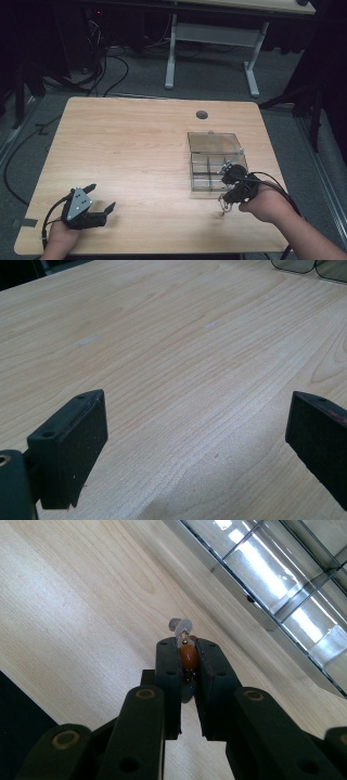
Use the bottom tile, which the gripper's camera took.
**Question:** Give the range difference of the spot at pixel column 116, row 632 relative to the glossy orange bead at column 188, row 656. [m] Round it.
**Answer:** The offset in depth of the spot at pixel column 116, row 632 relative to the glossy orange bead at column 188, row 656 is 0.09 metres.

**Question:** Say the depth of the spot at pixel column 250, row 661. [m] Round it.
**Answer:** Measured from the camera, the spot at pixel column 250, row 661 is 0.19 metres away.

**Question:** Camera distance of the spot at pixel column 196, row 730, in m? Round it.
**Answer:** From where the picture was taken, the spot at pixel column 196, row 730 is about 0.20 metres away.

